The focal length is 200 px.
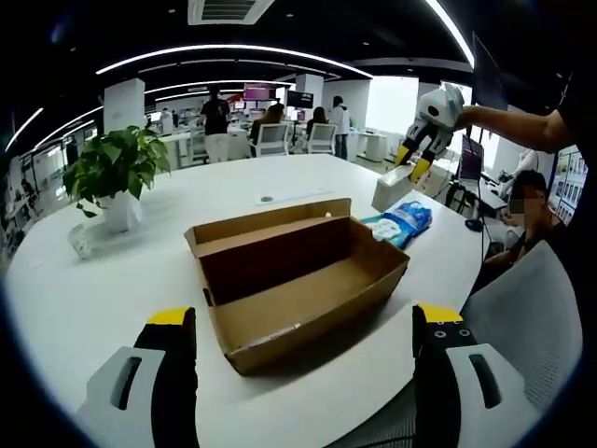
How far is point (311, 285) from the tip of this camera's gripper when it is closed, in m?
0.222

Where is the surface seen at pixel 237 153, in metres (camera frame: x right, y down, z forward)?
(-1.100, -1.113, 2.918)

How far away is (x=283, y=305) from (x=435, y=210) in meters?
0.704

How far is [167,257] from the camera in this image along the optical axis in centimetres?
35.5

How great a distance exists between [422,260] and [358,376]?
320 mm

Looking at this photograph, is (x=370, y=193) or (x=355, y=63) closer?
(x=370, y=193)

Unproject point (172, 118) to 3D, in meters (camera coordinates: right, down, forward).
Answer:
(-3.620, -2.831, 3.881)

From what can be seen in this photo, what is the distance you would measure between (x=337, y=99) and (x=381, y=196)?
381.7 cm

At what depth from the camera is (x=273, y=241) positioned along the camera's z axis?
30.9cm

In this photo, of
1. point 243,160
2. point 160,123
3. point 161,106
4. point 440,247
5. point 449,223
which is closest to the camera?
point 440,247

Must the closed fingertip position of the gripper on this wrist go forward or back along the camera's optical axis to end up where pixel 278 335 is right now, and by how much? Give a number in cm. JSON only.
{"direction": "forward", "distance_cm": 4.3}

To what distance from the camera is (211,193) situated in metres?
0.645

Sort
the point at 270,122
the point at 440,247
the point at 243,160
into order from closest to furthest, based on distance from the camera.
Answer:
1. the point at 440,247
2. the point at 243,160
3. the point at 270,122

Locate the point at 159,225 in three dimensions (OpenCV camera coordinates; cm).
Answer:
(-41.9, 0.8, 45.1)

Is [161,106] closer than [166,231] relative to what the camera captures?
No

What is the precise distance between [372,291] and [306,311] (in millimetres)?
110

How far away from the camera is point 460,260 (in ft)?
1.348

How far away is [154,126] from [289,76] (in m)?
4.872

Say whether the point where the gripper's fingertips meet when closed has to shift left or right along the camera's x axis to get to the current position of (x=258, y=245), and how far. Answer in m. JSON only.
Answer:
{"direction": "left", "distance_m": 0.069}

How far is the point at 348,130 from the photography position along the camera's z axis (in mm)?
3563

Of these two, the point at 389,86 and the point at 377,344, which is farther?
the point at 389,86

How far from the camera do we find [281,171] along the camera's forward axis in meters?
0.900

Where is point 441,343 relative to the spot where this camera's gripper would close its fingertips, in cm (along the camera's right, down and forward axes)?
(6.3, 0.4, -6.5)

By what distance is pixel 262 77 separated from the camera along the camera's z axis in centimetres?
546.8

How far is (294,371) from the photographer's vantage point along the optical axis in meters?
0.203

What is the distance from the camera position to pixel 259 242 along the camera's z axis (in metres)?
0.295

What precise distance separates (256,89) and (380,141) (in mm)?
3149
